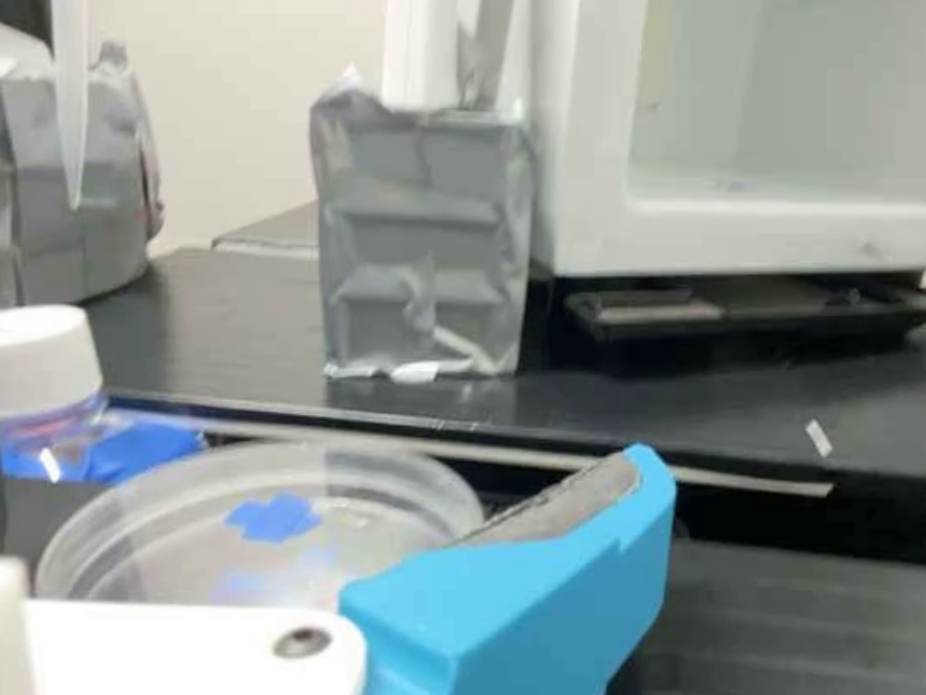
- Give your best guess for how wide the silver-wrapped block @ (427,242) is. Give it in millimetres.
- 89 mm
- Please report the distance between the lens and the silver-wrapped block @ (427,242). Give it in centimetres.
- 32.2 cm
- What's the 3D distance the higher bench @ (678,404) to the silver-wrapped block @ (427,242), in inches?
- 5.1 in
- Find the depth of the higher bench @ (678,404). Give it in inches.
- 12.9 in
